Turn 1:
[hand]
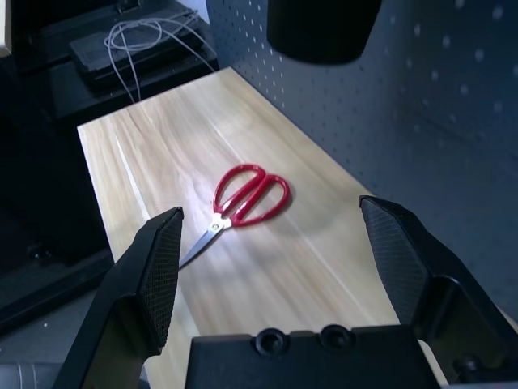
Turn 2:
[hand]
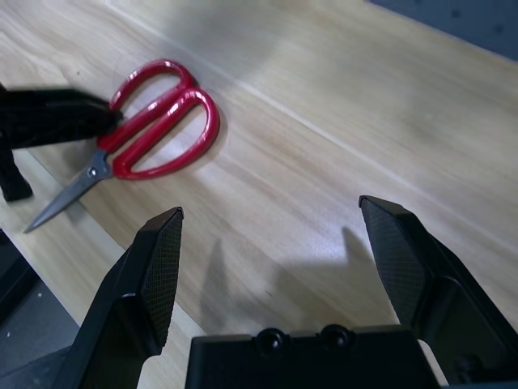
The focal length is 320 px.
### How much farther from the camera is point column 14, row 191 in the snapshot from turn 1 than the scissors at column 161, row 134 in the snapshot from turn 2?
47.0 cm.

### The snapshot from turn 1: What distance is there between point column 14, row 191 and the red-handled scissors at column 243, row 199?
Approx. 59.6 cm.

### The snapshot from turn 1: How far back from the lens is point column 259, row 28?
Approx. 39.5 cm.

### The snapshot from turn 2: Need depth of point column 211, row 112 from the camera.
Approx. 20.3 cm.

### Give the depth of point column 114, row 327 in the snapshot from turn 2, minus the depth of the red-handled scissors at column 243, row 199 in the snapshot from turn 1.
-28.5 cm.

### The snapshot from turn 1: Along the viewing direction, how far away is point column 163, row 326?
Approx. 9.6 cm.

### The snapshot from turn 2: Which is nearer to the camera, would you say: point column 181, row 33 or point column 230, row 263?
Point column 230, row 263.

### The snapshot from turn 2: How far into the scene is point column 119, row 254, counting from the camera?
Approx. 19.6 cm.

